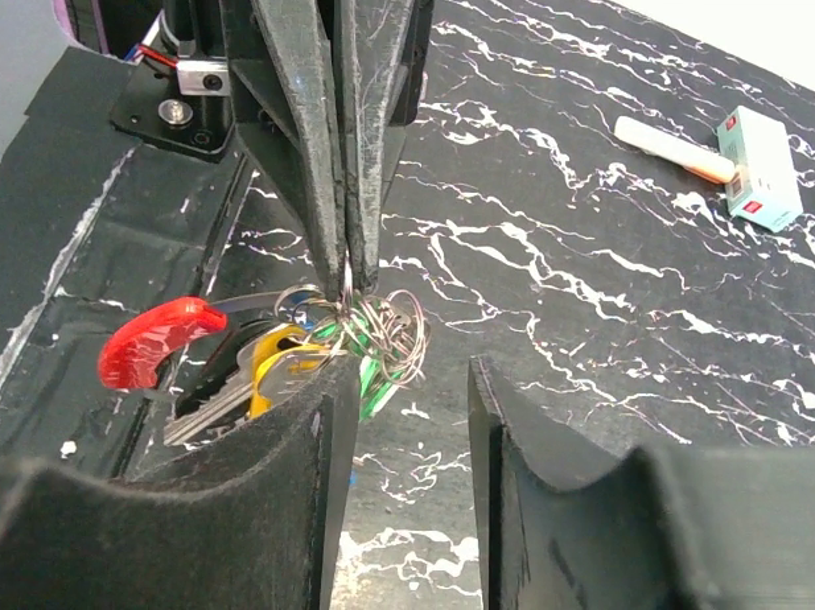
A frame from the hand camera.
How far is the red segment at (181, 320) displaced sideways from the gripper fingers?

Left 0.064m.

